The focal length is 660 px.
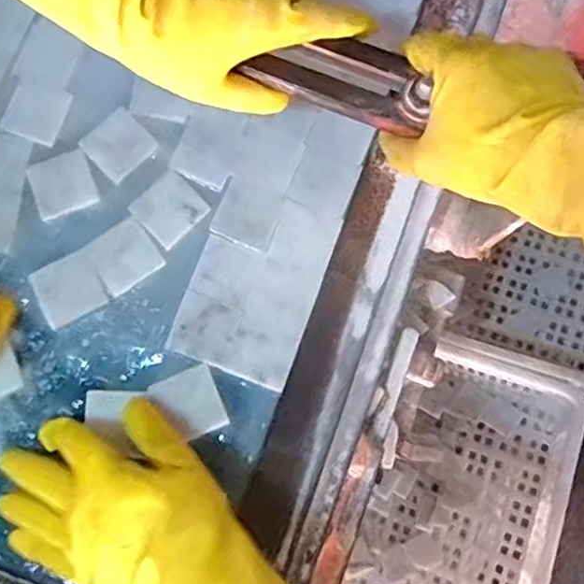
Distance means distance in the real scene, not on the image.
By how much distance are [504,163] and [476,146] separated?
0.77 inches

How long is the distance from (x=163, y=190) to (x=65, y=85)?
0.124 meters

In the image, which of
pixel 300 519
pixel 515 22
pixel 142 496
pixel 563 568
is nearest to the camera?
pixel 142 496

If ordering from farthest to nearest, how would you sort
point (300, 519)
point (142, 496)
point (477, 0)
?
1. point (477, 0)
2. point (300, 519)
3. point (142, 496)

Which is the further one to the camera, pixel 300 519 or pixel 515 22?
pixel 515 22

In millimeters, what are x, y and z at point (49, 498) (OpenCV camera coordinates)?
(-174, 147, 477)

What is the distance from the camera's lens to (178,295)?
52.7cm

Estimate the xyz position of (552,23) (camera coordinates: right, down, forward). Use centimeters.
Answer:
(42.8, -44.1, 107.2)

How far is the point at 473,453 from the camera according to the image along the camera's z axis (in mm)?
1090

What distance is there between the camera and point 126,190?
0.530 metres

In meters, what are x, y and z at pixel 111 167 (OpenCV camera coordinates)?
(-0.147, -0.102, 0.530)

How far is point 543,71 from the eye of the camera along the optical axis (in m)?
0.390

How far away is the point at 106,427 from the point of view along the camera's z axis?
1.658 feet

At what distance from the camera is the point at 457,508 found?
107.5 centimetres

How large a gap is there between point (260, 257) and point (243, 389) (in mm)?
105

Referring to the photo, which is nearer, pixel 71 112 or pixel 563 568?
pixel 71 112

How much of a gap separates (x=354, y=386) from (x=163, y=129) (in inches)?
10.23

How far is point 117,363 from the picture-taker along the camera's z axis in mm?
517

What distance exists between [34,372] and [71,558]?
0.140 metres

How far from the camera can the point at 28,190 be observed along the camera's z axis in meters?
0.526

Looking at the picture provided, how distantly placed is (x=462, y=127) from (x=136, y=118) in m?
0.274

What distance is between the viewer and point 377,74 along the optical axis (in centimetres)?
43.0

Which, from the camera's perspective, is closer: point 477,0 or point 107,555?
point 107,555
